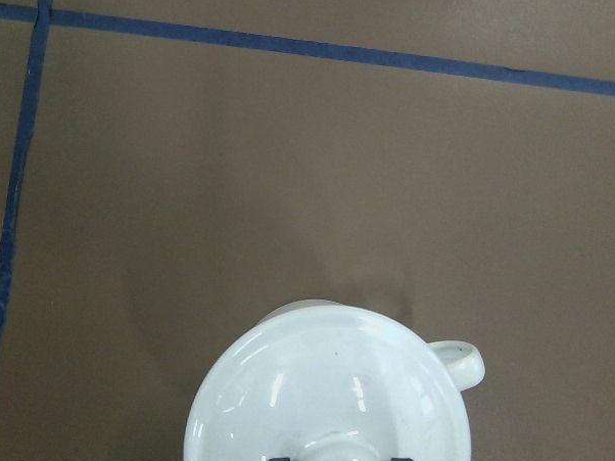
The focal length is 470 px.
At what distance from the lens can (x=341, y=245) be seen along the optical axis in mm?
297

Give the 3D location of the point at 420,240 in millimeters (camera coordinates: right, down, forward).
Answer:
(71, 6, 300)

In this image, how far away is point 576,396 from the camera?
301 millimetres

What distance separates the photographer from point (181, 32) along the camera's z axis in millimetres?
296

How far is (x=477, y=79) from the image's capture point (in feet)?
0.998

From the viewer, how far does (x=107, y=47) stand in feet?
0.968

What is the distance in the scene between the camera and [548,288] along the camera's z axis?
30.3 cm

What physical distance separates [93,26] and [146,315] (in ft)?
0.600

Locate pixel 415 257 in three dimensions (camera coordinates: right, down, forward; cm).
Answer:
(6.8, 1.7, 29.9)

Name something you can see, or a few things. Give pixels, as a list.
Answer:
- white domed lid [328, 393]

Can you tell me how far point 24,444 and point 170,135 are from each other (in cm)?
20.7

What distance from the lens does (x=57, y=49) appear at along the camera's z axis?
0.294 metres

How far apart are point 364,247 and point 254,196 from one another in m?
0.076

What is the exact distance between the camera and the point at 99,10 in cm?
29.5

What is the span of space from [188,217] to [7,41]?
0.157 metres
